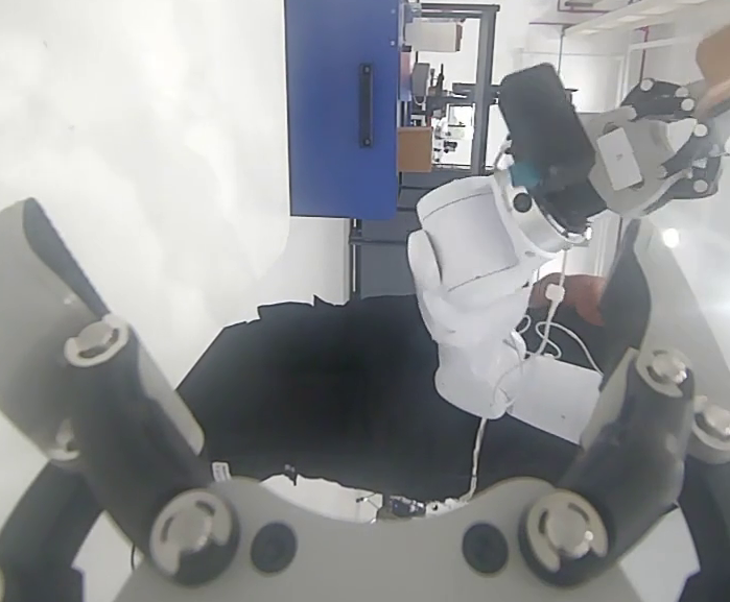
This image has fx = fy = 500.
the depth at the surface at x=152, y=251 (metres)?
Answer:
0.382 metres
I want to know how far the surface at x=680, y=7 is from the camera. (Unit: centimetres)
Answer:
640.0 centimetres
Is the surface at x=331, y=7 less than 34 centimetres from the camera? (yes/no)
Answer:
no
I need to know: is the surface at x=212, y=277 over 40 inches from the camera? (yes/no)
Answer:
no
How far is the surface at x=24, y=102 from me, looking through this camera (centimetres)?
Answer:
24.0 centimetres
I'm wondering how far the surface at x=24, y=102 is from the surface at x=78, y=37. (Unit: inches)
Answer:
2.3 inches
